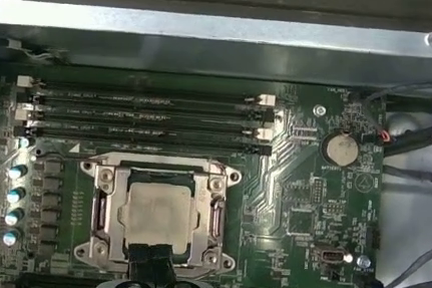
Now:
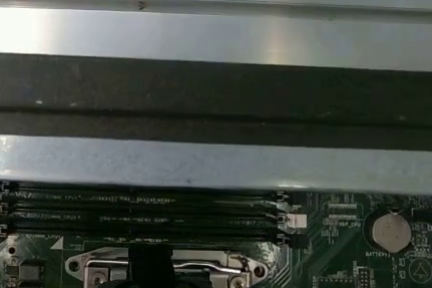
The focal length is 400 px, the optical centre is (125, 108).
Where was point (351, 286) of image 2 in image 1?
[307, 192]
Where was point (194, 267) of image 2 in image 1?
[182, 169]
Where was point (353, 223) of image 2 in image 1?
[313, 142]
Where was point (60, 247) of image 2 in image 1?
[77, 151]
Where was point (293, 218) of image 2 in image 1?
[262, 131]
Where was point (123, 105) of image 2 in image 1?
out of view
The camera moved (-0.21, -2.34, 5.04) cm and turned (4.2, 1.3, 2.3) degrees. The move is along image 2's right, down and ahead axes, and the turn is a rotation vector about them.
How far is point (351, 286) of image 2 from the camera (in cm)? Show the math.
Match in image 1: (307, 192)
Lens distortion: small
Without the rotation = (307, 192) rotated by (-4.2, -1.3, -2.3) degrees = (303, 215)
Shift in y = 215 - 286 = -71 px
Pixels from centre = 215 - 108 = 107 px
Depth = (focal length * move down - pixels from centre * move ahead) / shift = (400 * (-2.34) - 107 * 5.04) / (-71) = (-936 - 539.28) / (-71) = -1475.28 / (-71) = 20.8 cm
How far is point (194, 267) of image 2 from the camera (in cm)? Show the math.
Match in image 1: (182, 169)
Lens distortion: small
Without the rotation = (182, 169) rotated by (-4.2, -1.3, -2.3) degrees = (177, 197)
Shift in y = 197 - 267 = -70 px
Pixels from centre = 197 - 108 = 89 px
Depth = (focal length * move down - pixels from centre * move ahead) / shift = (400 * (-2.34) - 89 * 5.04) / (-70) = (-936 - 448.56) / (-70) = -1384.56 / (-70) = 19.8 cm
